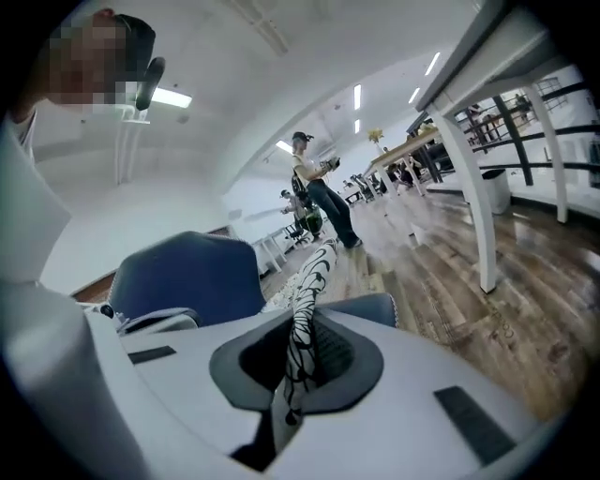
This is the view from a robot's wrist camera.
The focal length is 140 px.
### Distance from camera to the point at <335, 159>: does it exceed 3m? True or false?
False.

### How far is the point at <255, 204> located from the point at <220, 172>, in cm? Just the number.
151.0

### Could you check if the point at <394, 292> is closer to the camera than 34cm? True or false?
False.

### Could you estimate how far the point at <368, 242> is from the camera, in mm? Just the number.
1636

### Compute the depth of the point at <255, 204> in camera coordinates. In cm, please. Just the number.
410.1

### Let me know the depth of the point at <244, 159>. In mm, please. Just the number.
2448

